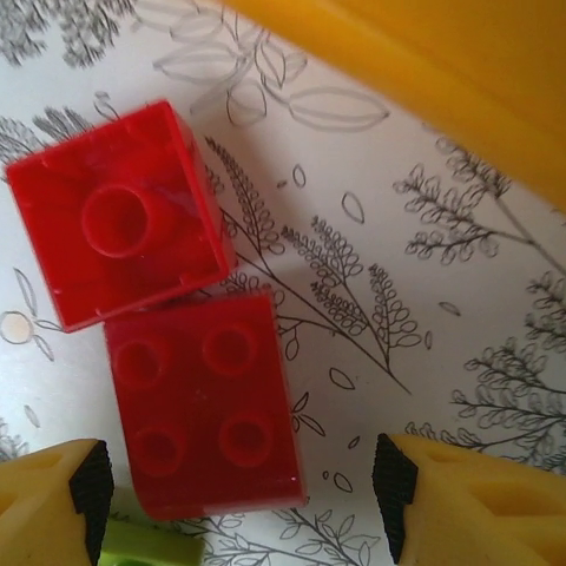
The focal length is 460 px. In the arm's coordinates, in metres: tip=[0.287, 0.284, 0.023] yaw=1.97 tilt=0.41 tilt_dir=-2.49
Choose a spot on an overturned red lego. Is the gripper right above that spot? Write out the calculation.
Overturned red lego: at (117, 230)
Where the gripper would land: (242, 458)
Gap right in the image ≈ -0.021 m
Gap up in the image ≈ 0.046 m
Image right, in the arm's axes = (cos(yaw), sin(yaw)) = (cos(1.97), sin(1.97)) = (-0.389, 0.921)
Image up, in the arm's axes = (-sin(yaw), cos(yaw)) = (-0.921, -0.389)
Move = gap right * image right + gap up * image up = -0.021 * (-0.389, 0.921) + 0.046 * (-0.921, -0.389) = (-0.034, -0.037) m
Target = tip + move = (0.287, 0.284) + (-0.034, -0.037) = (0.253, 0.247) m
Length of the move = sqrt((-0.034)^2 + (-0.037)^2) = 0.050 m
Lined up (within 0.02 m)? 0.050 >= 0.02, so no
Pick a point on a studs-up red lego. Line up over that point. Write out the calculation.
Studs-up red lego: at (204, 407)
Where the gripper would land: (242, 458)
Gap right in the image ≈ -0.006 m
Gap up in the image ≈ 0.014 m
Image right, in the arm's axes = (cos(yaw), sin(yaw)) = (cos(1.97), sin(1.97)) = (-0.389, 0.921)
Image up, in the arm's axes = (-sin(yaw), cos(yaw)) = (-0.921, -0.389)
Move = gap right * image right + gap up * image up = -0.006 * (-0.389, 0.921) + 0.014 * (-0.921, -0.389) = (-0.011, -0.011) m
Target = tip + move = (0.287, 0.284) + (-0.011, -0.011) = (0.276, 0.273) m
Length of the move = sqrt((-0.011)^2 + (-0.011)^2) = 0.016 m
Lined up already (within 0.02 m)? 0.016 < 0.02, so yes
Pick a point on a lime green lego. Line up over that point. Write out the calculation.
Lime green lego: at (151, 545)
Where the gripper would land: (242, 458)
Gap right in the image ≈ -0.021 m
Gap up in the image ≈ -0.022 m
Image right, in the arm's axes = (cos(yaw), sin(yaw)) = (cos(1.97), sin(1.97)) = (-0.389, 0.921)
Image up, in the arm's axes = (-sin(yaw), cos(yaw)) = (-0.921, -0.389)
Move = gap right * image right + gap up * image up = -0.021 * (-0.389, 0.921) + (-0.022) * (-0.921, -0.389) = (0.028, -0.011) m
Target = tip + move = (0.287, 0.284) + (0.028, -0.011) = (0.315, 0.273) m
Length of the move = sqrt(0.028^2 + (-0.011)^2) = 0.030 m
Lined up already (within 0.02 m)? 0.030 >= 0.02, so no
